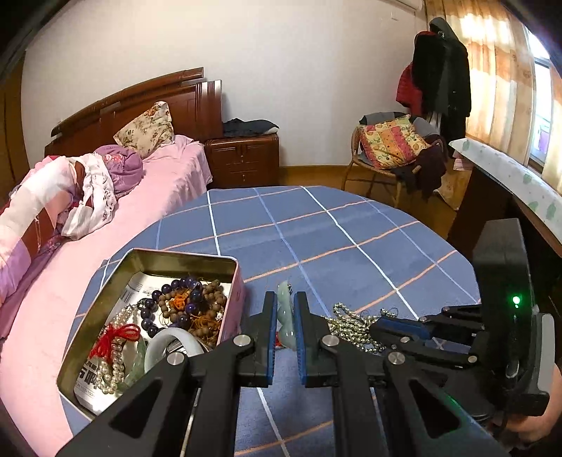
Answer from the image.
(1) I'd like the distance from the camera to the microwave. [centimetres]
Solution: This image doesn't seem to have a microwave in it.
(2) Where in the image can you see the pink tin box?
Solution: (182, 258)
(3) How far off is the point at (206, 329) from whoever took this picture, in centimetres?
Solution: About 17.5 cm.
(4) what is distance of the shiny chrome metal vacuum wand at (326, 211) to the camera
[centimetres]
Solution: I can't tell, because I don't see any shiny chrome metal vacuum wand.
